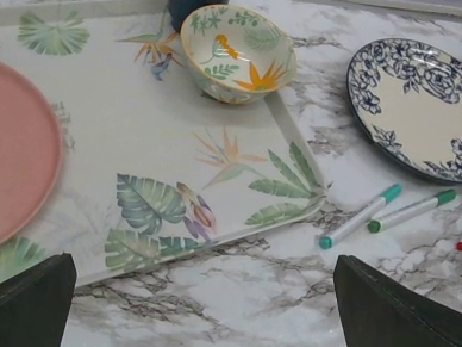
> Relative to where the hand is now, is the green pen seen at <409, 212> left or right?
With the gripper as reference, the green pen seen at <409, 212> sits to the right.
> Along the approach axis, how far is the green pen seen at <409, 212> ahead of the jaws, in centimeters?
Measured along the approach axis, the fingertips are short of the green pen seen at <409, 212> by 22.5 cm.
